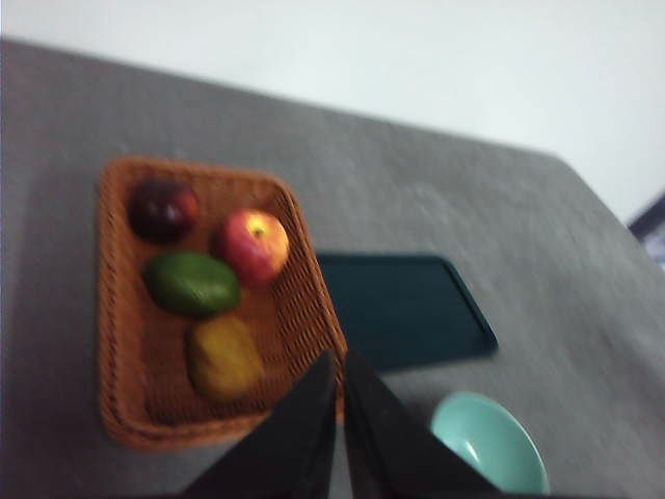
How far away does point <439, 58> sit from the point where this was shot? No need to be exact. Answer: 84 cm
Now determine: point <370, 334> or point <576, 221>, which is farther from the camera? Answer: point <576, 221>
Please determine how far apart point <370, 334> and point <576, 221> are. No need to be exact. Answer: 66 cm
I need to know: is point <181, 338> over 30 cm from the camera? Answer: yes
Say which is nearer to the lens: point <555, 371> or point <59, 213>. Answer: point <59, 213>
